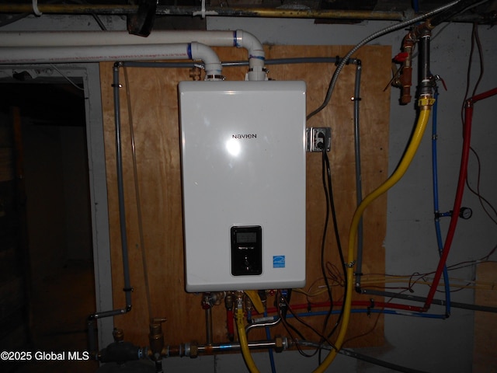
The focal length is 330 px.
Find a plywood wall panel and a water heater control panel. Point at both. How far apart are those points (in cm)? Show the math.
Plywood wall panel: at (168, 195), depth: about 130.8 cm
Water heater control panel: at (246, 250), depth: about 107.5 cm
Gap in the image plane: about 36.1 cm
Depth gap = 130.8 - 107.5 = 23.3 cm
Total distance = sqrt(gap in the image plane^2 + depth gap^2) = sqrt(36.1^2 + 23.3^2) = 43.0 cm
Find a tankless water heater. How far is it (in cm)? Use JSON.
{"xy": [244, 185], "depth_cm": 105.8}
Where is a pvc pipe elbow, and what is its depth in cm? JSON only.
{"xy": [252, 54], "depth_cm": 113.5}
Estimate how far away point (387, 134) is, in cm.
133.1
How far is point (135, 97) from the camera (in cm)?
126.2
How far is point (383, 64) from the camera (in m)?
1.304
